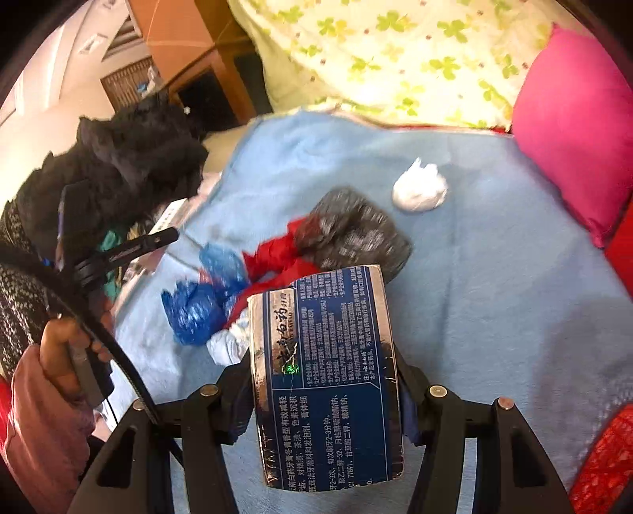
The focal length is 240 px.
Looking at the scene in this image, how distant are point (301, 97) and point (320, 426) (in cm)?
100.4

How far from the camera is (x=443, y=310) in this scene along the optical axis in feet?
0.590

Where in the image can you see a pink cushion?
(574, 119)

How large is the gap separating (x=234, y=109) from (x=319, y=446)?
1.017m

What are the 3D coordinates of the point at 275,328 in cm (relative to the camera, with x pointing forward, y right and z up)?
(8.9, -1.7, -1.9)

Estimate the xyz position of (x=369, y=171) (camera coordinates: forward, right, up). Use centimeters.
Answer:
(35.9, 7.9, 17.2)

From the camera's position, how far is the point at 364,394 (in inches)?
3.12

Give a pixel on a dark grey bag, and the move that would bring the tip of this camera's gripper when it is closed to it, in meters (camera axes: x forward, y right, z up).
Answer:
(352, 233), offset (0.062, 0.025, 0.072)

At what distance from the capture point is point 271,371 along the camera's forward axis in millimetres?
84

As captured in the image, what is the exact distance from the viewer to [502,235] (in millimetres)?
204

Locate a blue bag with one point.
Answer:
(198,305)

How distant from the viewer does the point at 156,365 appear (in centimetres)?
24.3

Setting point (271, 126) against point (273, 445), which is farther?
point (271, 126)

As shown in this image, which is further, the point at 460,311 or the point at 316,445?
the point at 460,311

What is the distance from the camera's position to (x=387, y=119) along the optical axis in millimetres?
511

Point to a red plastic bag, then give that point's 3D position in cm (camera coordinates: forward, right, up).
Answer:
[277,257], at (25.1, -4.5, 2.2)

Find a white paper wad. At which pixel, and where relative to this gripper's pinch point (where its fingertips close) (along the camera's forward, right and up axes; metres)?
(419,186), offset (0.097, 0.102, 0.133)

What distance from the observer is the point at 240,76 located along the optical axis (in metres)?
0.635

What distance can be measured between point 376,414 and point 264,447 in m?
0.043

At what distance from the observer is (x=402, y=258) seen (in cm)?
17.4

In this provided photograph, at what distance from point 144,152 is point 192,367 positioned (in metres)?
0.549

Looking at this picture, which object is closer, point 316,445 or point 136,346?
point 316,445
